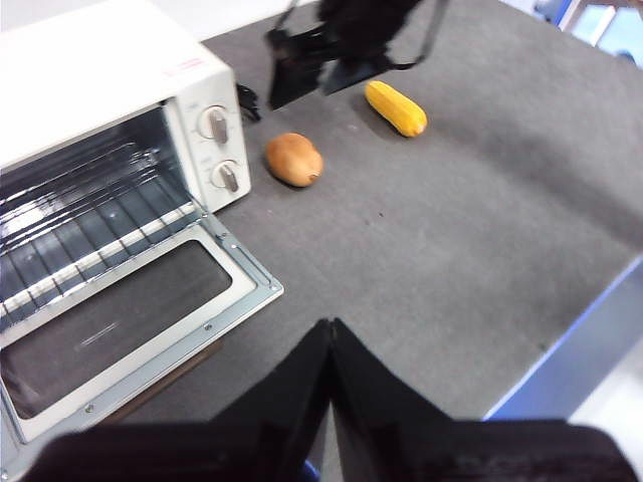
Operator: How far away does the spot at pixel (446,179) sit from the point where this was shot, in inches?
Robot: 25.6
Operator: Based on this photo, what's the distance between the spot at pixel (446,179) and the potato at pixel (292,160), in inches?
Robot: 8.8
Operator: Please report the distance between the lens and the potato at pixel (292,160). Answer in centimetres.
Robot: 59.4
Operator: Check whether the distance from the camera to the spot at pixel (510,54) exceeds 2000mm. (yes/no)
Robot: no
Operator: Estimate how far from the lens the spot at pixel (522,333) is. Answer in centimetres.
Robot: 50.6
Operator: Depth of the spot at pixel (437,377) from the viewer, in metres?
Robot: 0.474
